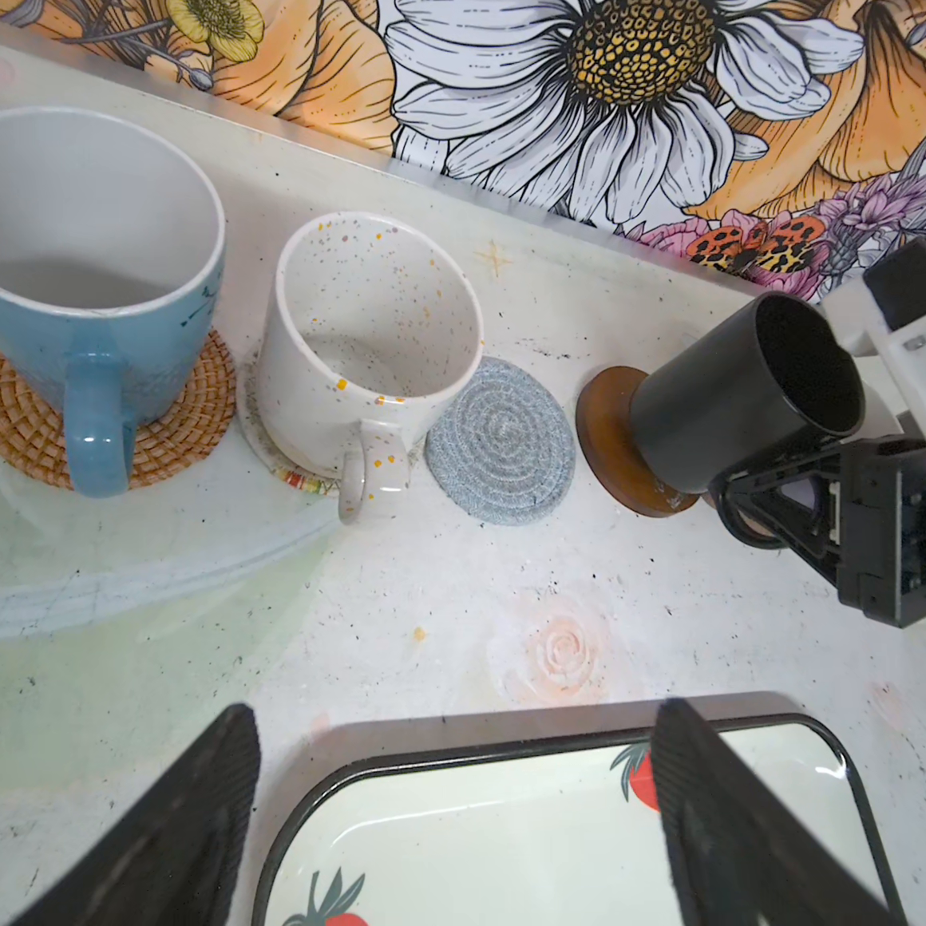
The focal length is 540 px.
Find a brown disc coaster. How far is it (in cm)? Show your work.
Pixel: (609, 441)
Edges: (598, 373), (657, 517)
Apparent span = √((657 - 598)² + (517 - 373)²) = 156 px
Physical span ≈ 10.4 cm
Distance = focal length × physical span / apparent span = 540 × 10.4 / 156 = 36.0 cm
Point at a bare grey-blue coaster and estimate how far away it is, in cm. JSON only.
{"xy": [501, 441], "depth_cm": 34.0}
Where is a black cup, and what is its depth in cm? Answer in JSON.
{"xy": [741, 392], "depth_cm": 29.0}
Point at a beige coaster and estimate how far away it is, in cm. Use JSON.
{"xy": [284, 464], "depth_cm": 27.3}
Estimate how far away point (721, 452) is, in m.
0.316
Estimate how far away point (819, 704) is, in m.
0.368
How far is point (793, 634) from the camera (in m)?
0.386
